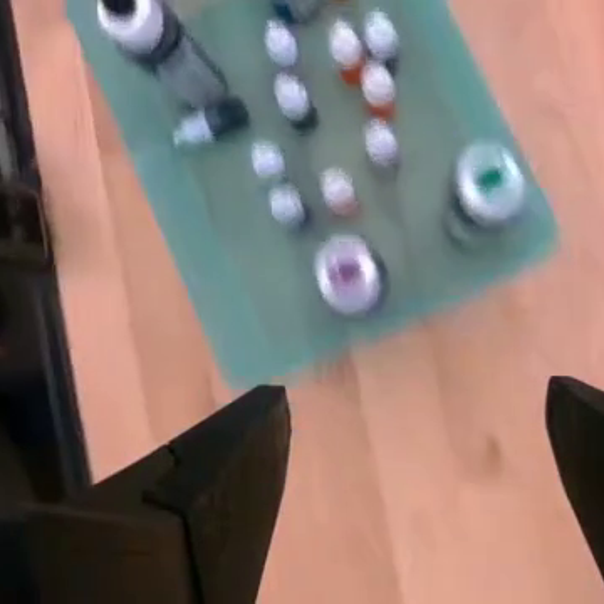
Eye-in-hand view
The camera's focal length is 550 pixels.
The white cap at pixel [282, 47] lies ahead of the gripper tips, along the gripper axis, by twenty-seven centimetres.
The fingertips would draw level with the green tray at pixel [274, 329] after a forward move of twenty-two centimetres.
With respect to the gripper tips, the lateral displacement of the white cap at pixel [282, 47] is six centimetres left.
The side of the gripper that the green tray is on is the left.
